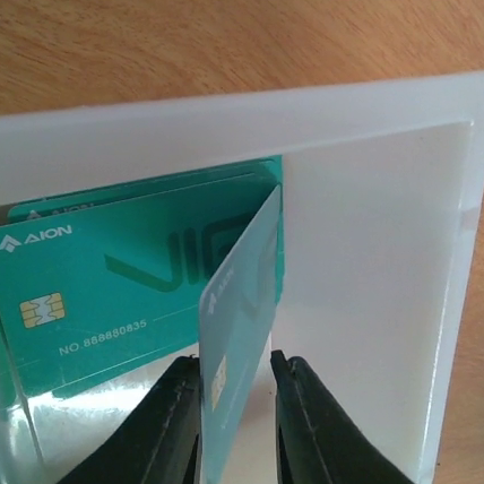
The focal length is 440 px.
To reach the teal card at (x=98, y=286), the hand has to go left.
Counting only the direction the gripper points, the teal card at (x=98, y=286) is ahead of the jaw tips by 3.9 centimetres.
